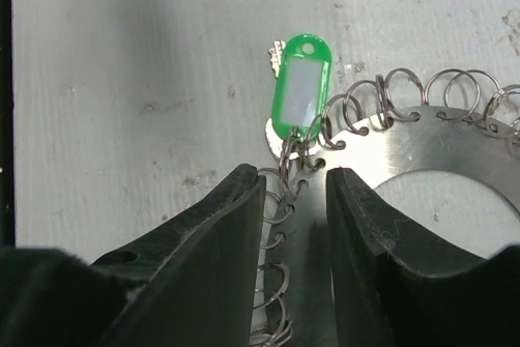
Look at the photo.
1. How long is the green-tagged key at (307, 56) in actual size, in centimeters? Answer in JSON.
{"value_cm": 4.3}
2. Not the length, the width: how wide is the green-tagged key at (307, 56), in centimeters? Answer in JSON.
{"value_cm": 2.3}
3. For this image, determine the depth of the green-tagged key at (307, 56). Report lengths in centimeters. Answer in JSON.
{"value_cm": 19.9}
